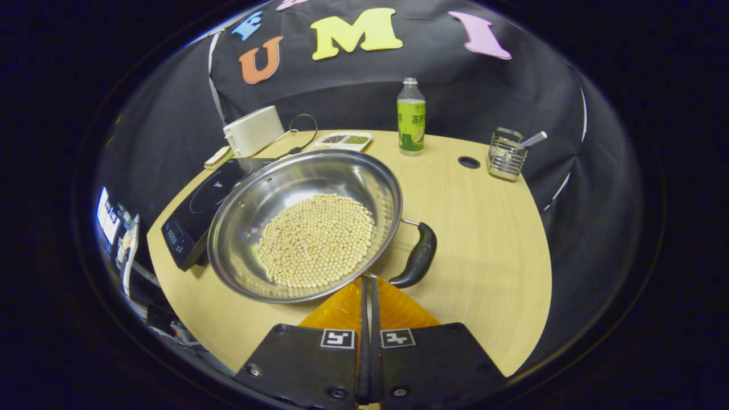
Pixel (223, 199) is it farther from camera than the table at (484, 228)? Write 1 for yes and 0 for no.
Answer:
1
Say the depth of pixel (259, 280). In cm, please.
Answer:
18.6
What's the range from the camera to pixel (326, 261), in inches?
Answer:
8.6
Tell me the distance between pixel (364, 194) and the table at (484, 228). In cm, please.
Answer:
19.7
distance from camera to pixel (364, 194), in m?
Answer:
0.276
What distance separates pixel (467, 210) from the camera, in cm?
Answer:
26.7
